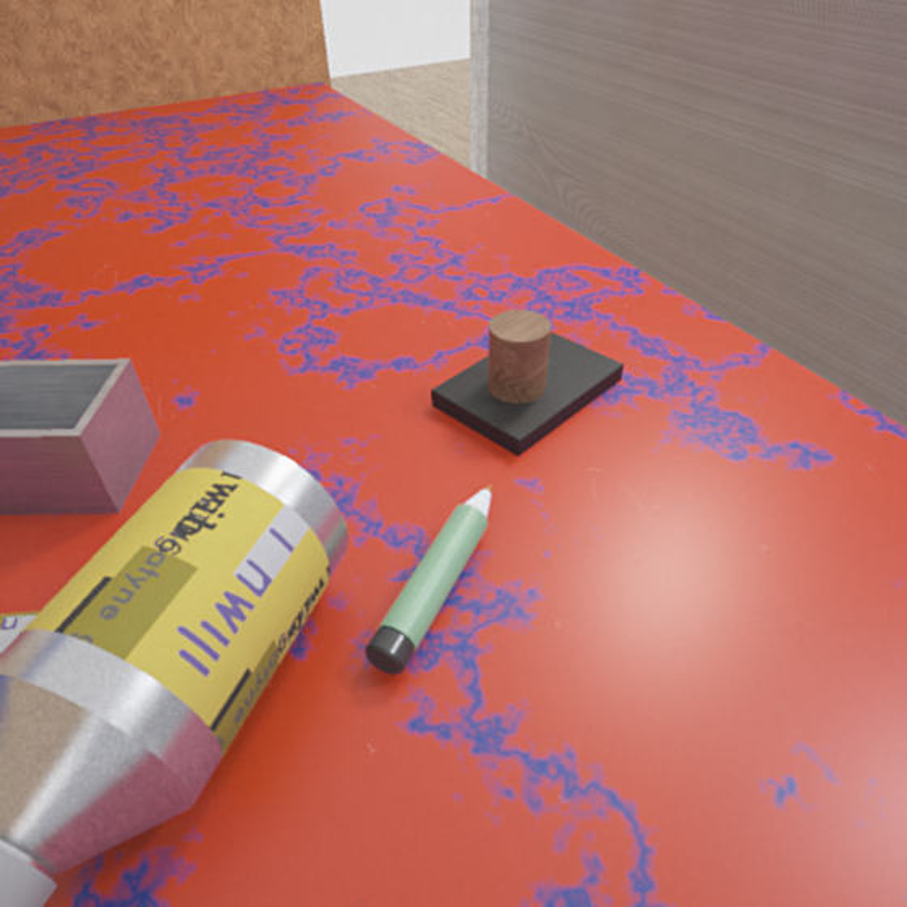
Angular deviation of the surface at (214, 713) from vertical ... 13°
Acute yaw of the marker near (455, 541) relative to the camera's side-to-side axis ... 65°
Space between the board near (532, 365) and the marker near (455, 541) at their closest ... 0.031 meters
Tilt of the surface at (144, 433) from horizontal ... 90°
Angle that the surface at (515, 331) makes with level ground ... 0°
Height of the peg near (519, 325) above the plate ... 0.035 meters
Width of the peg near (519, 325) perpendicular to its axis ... 0.030 meters
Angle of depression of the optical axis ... 41°
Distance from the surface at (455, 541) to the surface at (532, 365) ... 0.103 meters
